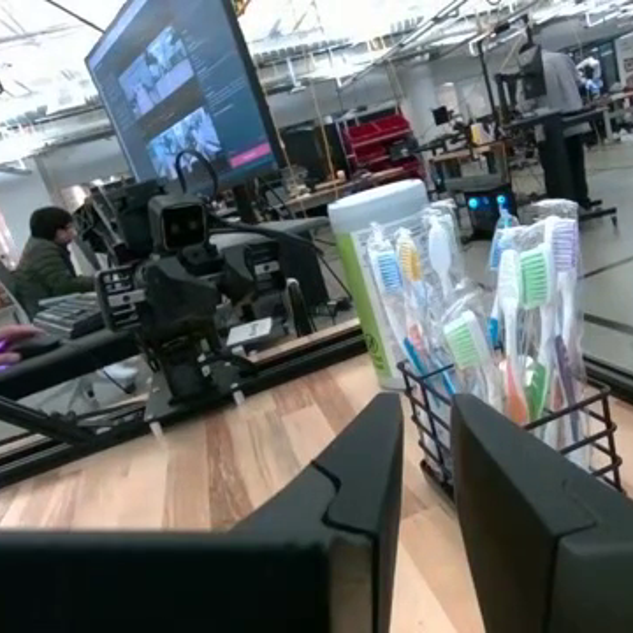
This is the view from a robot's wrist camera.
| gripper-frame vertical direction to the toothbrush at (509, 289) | down |
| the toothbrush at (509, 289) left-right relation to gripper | right |
